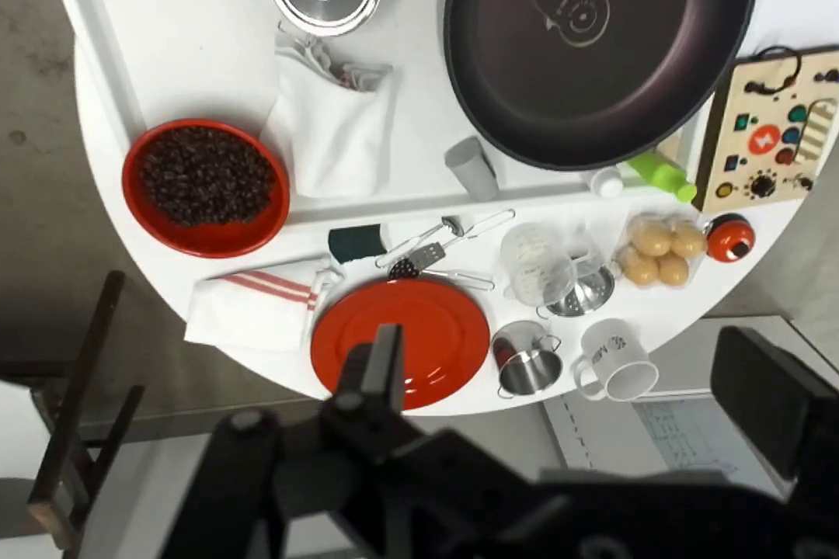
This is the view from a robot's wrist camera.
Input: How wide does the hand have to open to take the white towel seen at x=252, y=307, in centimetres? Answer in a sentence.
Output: The real width of the white towel seen at x=252, y=307 is roughly 10.6 centimetres.
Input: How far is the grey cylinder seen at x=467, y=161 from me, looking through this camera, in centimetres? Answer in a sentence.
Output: The depth of the grey cylinder seen at x=467, y=161 is 63.9 centimetres.
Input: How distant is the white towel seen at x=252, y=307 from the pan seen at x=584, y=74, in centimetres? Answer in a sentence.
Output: The Euclidean distance from the pan seen at x=584, y=74 to the white towel seen at x=252, y=307 measures 48.0 centimetres.
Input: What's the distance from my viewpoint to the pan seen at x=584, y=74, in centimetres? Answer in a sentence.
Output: In camera coordinates, the pan seen at x=584, y=74 has a depth of 63.0 centimetres.
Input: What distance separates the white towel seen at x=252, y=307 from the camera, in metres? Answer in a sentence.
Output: Measured from the camera, the white towel seen at x=252, y=307 is 0.711 metres away.
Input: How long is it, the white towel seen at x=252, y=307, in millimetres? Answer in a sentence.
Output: The actual length of the white towel seen at x=252, y=307 is close to 174 millimetres.
